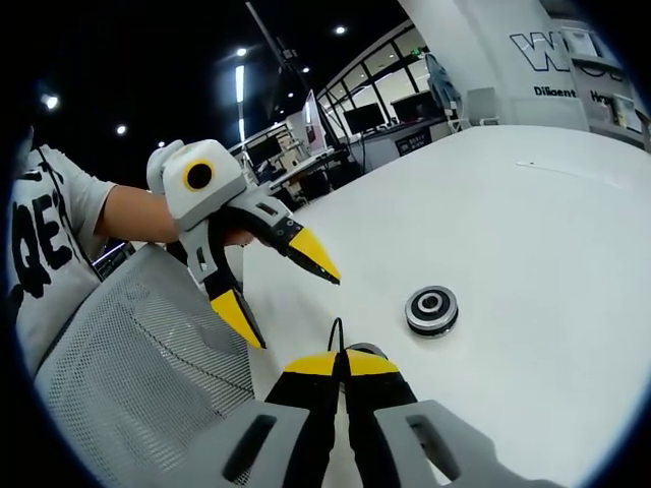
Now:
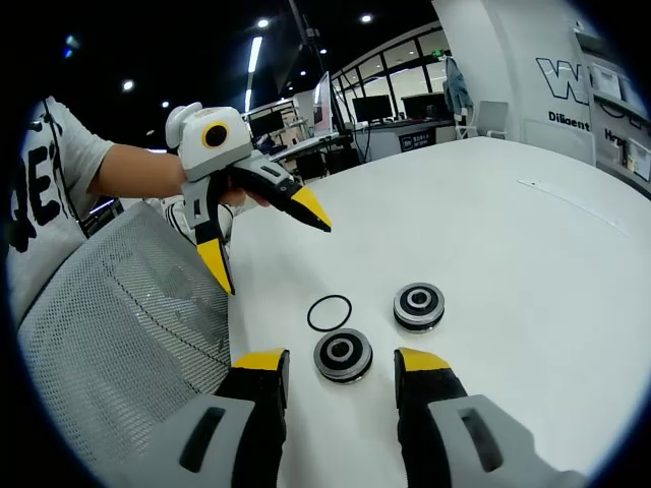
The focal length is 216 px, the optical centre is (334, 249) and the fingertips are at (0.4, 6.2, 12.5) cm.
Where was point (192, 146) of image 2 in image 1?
[176, 192]
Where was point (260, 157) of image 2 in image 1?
[256, 190]
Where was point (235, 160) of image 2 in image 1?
[229, 198]
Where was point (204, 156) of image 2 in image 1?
[192, 200]
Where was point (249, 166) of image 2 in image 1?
[245, 204]
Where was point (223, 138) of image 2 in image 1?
[208, 177]
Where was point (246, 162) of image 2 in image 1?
[241, 198]
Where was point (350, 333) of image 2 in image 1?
[364, 348]
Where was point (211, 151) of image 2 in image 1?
[198, 195]
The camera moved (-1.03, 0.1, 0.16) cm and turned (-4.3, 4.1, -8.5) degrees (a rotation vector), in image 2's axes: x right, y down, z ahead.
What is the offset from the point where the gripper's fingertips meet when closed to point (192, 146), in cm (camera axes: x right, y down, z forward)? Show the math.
Same point in image 1: (176, 192)
Lens distortion: too large to triangulate
Depth by eye ≈ 15.0 cm
Right of the camera ≈ -13.0 cm
Down from the camera ≈ -9.4 cm
Offset = (right, down, depth) − fingertips = (-13.0, -9.4, 15.0) − (0.4, 6.2, 12.5) = (-13.4, -15.6, 2.5) cm
Between the fingers? no
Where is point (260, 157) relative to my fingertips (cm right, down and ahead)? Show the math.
Same point in image 1: (256, 190)
Lens distortion: too large to triangulate
Depth by eye ≈ 21.3 cm
Right of the camera ≈ -8.1 cm
Down from the camera ≈ -10.2 cm
Offset = (right, down, depth) − fingertips = (-8.1, -10.2, 21.3) − (0.4, 6.2, 12.5) = (-8.5, -16.4, 8.8) cm
Between the fingers? no
